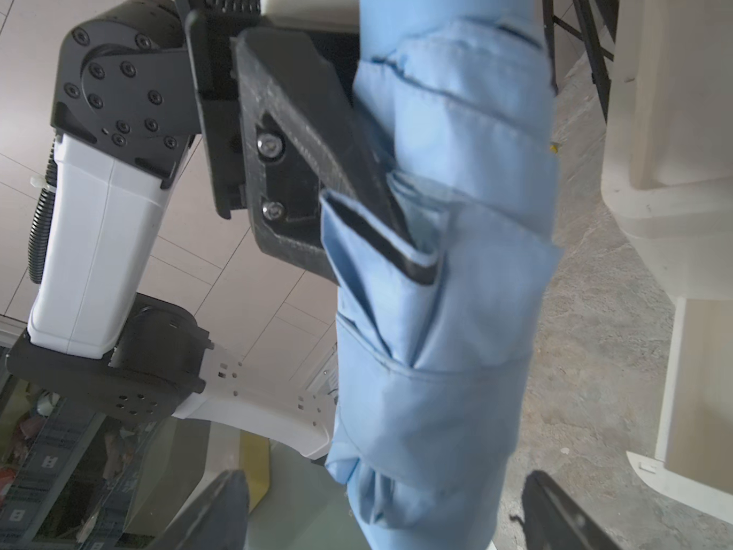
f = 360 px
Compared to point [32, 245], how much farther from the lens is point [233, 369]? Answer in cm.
Estimated 16.9cm.
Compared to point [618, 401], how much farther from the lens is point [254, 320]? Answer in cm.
Estimated 38.7cm.
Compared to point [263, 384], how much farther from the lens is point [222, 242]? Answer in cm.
Estimated 22.6cm.
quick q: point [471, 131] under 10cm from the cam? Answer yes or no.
Yes
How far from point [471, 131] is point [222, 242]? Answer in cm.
Just about 67.1cm.
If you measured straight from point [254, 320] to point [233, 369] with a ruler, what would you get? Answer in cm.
roughly 35.3cm
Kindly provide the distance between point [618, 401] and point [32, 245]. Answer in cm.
Approximately 52.9cm.
